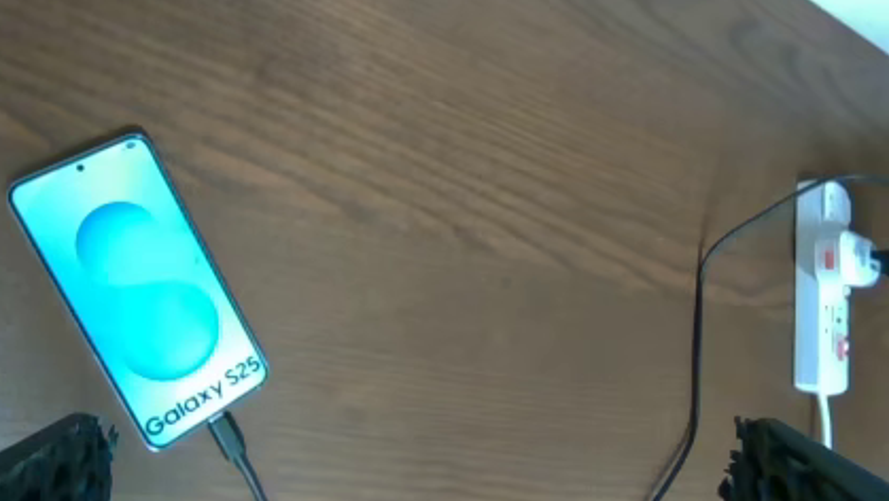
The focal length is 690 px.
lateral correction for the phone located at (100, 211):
left
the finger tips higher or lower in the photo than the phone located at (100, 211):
lower
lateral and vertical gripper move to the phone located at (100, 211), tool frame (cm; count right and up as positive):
-15.3, -7.2
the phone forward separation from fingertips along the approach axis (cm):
22.6
